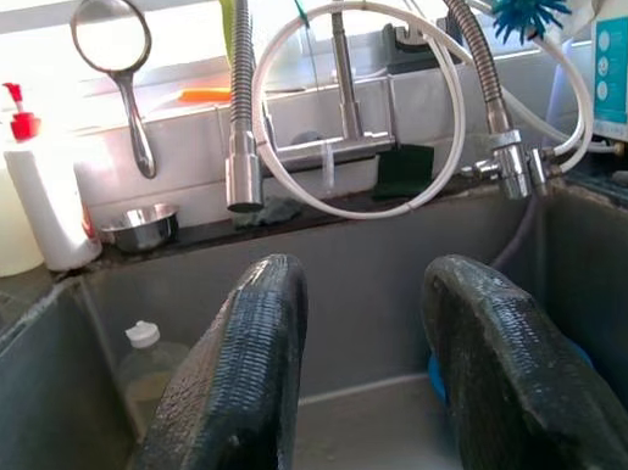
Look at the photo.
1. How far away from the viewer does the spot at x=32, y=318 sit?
about 42.7 cm
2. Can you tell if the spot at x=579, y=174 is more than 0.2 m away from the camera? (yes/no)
yes
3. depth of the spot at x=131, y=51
about 52.7 cm
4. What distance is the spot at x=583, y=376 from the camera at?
about 6.0 cm
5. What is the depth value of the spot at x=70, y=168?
about 51.7 cm
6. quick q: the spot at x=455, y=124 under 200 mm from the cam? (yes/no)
no
